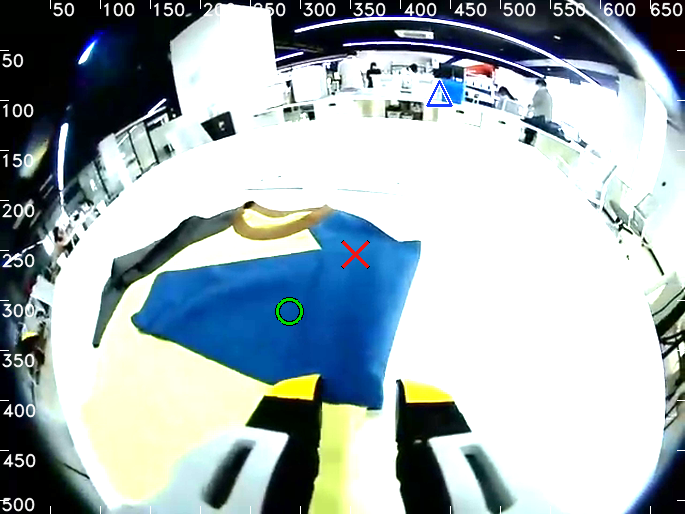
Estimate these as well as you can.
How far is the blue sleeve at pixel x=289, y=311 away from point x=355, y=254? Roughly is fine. 3in
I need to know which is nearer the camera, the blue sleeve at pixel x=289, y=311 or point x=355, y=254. the blue sleeve at pixel x=289, y=311
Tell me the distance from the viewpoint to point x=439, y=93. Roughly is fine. 59in
